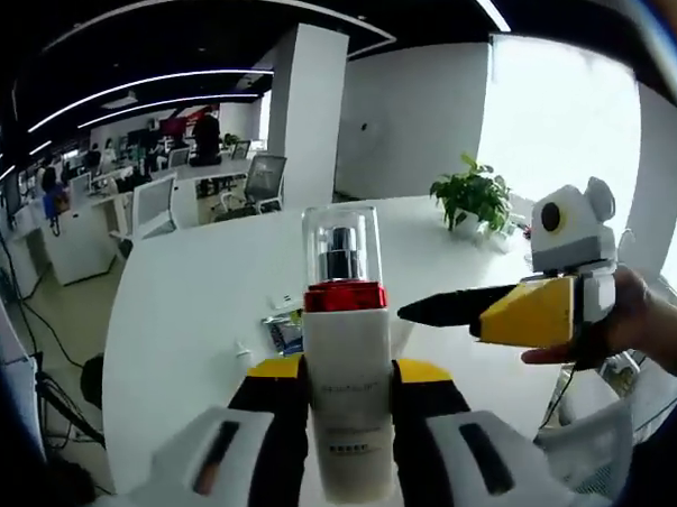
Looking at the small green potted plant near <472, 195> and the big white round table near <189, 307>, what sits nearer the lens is the big white round table.
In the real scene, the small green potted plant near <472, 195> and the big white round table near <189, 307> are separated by 104 cm, point to point.
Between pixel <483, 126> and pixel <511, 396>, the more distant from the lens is pixel <483, 126>.
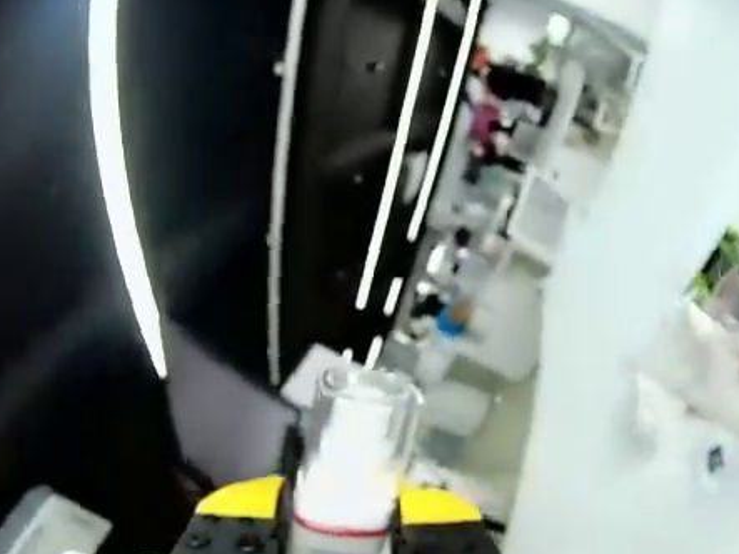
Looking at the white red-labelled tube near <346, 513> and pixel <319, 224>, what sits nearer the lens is the white red-labelled tube near <346, 513>.
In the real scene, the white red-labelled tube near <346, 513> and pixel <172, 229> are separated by 259 cm, point to point.
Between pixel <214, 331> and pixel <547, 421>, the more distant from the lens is pixel <214, 331>.
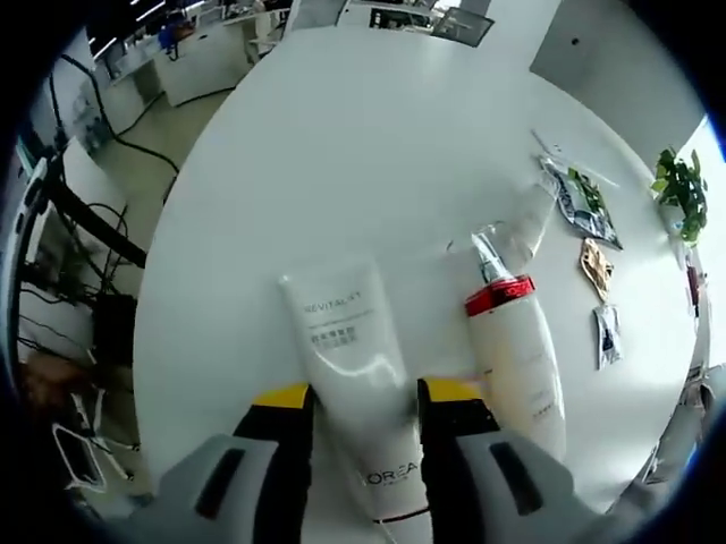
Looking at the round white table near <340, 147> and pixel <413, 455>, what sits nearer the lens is pixel <413, 455>.
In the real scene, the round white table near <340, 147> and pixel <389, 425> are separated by 21 cm, point to point.
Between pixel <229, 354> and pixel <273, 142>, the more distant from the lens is pixel <273, 142>.
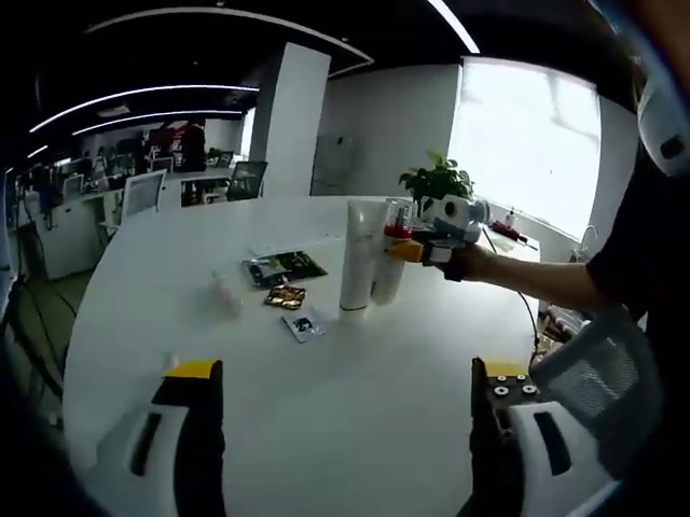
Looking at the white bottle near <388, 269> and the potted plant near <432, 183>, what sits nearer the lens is the white bottle.
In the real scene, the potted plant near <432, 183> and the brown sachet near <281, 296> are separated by 89 cm, point to point.
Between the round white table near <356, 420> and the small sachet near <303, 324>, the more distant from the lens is the small sachet.
